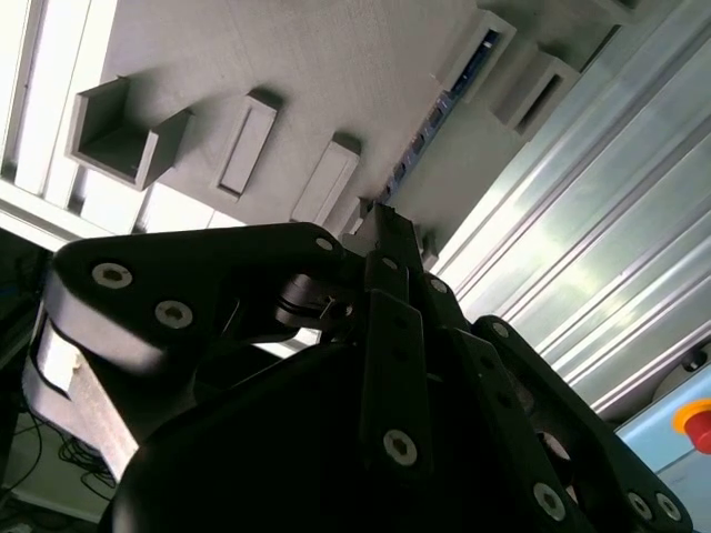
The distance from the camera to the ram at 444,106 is 205 millimetres.
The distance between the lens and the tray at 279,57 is 214 millimetres.
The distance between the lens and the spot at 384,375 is 77 millimetres.
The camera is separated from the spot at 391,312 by 96 millimetres.
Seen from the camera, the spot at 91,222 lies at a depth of 277 millimetres.
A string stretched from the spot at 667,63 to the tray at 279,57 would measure 190 millimetres.
